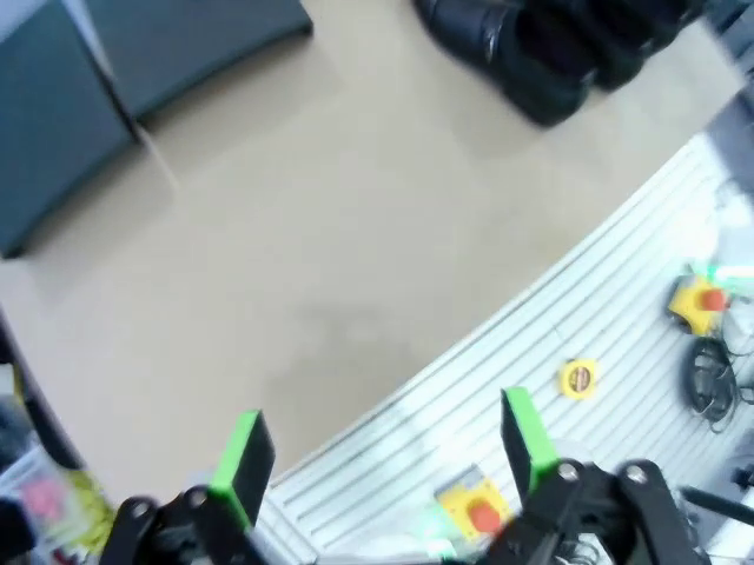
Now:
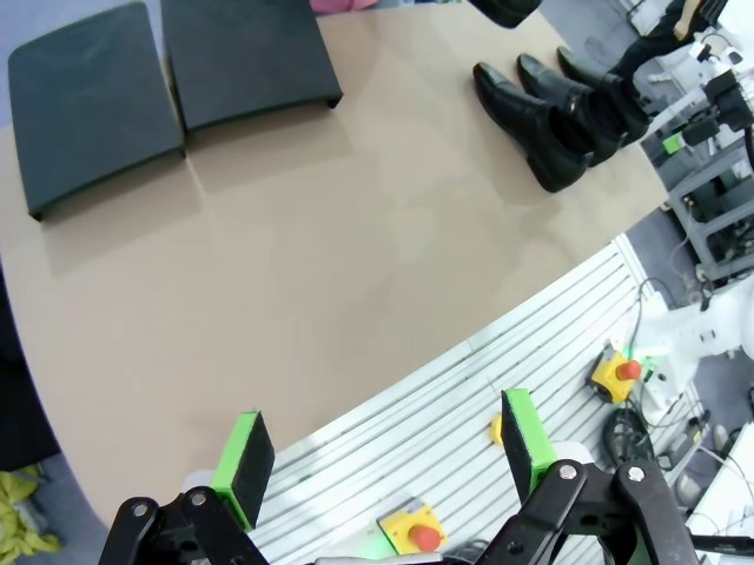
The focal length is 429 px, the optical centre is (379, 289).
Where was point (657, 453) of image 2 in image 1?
[740, 385]
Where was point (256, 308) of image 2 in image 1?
[256, 304]
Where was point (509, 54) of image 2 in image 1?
out of view
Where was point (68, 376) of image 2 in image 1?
[84, 409]
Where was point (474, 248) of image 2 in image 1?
[515, 180]
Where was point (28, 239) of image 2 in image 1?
[15, 278]
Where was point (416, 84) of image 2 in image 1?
out of view
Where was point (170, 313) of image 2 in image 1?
[165, 327]
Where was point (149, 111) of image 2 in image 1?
[86, 111]
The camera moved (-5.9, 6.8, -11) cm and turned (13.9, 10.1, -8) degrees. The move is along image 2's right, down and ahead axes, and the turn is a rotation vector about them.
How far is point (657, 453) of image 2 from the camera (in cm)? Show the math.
In image 1: (740, 385)
Lens distortion: too large to triangulate
Depth ≈ 76.5 cm
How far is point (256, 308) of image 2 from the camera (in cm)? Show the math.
In image 1: (256, 304)
Lens distortion: small
With the camera's turn undone = (256, 304) rotated by (-13.9, -10.1, 8) degrees = (154, 391)
Parallax in x = 154 - 256 = -102 px
Pixels from centre = 154 - 379 = -225 px
Depth = (focal length · move right - pixels from centre · move ahead) / parallax = (429 · (-5.9) - (-225) · (-11)) / (-102) = (-2531.1 - 2475) / (-102) = -5006.1 / (-102) = 49.1 cm
